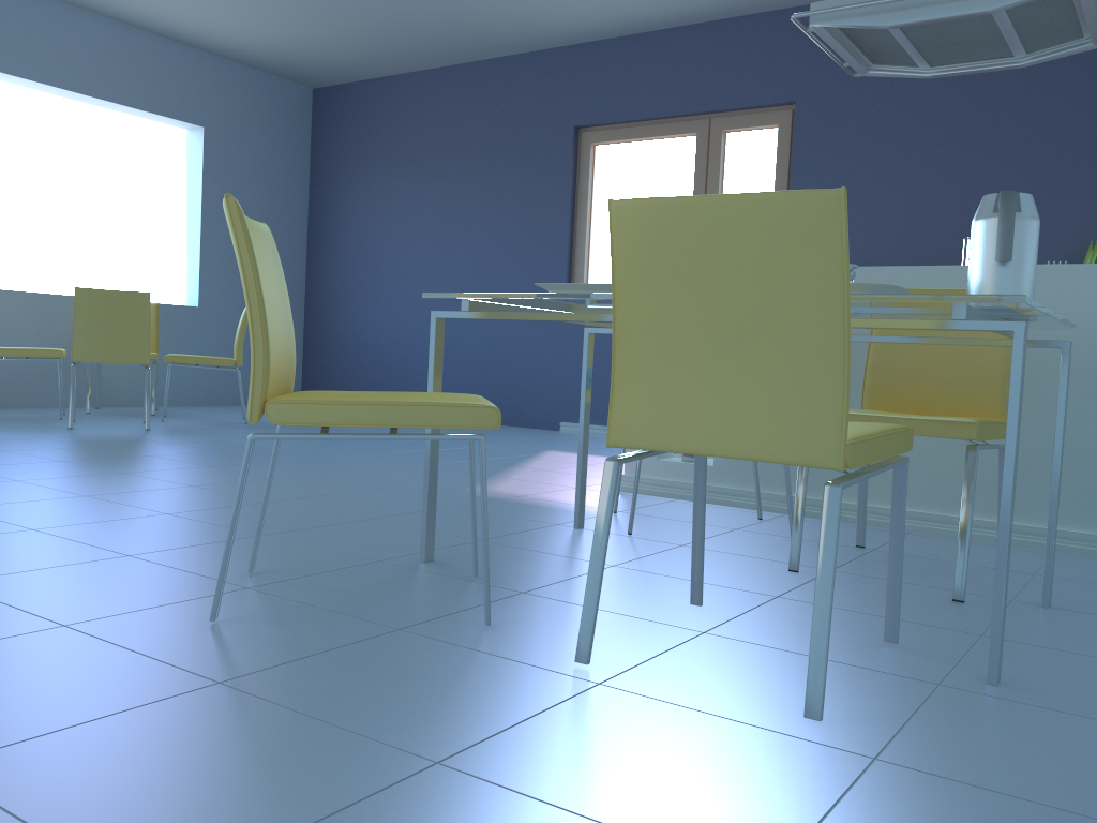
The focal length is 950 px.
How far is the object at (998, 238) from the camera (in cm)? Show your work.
Opposite edges: (1003, 191), (1003, 294)
Actual span ≈ 19.5 cm
Apparent span = 294 − 191 = 103 px
Depth = focal length × actual span / apparent span = 950 × 19.5 / 103 = 179.9 cm
